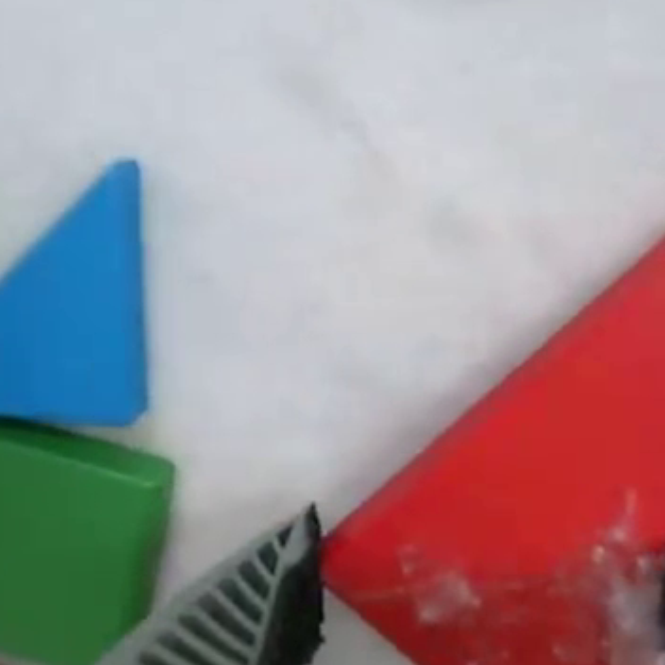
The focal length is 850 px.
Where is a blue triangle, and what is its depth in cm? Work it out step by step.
Location: (48, 318)
Opposite edges: (4, 275), (143, 411)
Span in the image = sqrt((143 - 4)^2 + (411 - 275)^2) = 194 px
Real span ≈ 2.3 cm
Depth = focal length * real span / span in the image = 850 * 2.3 / 194 = 10.1 cm
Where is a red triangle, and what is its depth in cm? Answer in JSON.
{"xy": [548, 488], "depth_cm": 11.0}
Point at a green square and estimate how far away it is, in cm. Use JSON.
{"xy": [29, 535], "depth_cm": 11.3}
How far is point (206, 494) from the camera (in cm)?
12.2
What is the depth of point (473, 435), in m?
0.108
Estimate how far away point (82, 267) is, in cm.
10.4
